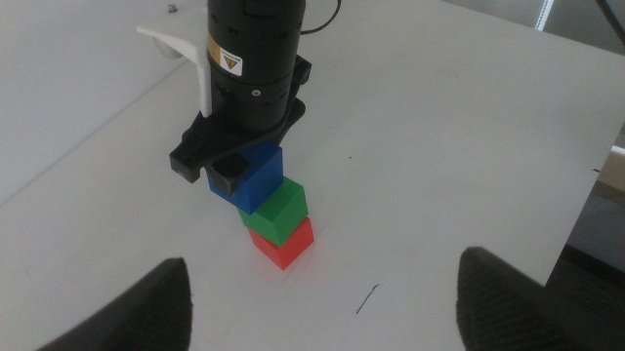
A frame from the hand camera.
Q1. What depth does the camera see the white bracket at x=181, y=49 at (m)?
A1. 0.303 meters.

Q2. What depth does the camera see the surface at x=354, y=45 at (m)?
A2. 0.765 meters.

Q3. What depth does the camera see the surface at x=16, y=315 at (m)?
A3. 0.520 meters.

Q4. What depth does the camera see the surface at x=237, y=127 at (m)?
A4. 0.309 meters.

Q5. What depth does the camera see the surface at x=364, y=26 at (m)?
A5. 0.794 meters.

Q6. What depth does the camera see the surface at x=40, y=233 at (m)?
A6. 0.587 meters.

